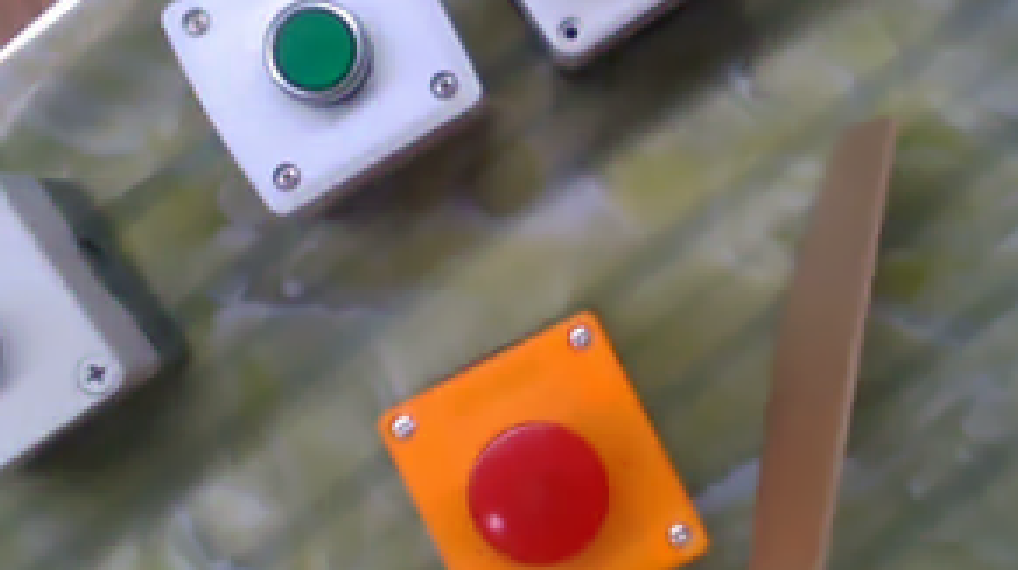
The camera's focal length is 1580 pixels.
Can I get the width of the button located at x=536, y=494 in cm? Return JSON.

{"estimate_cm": 3.9}

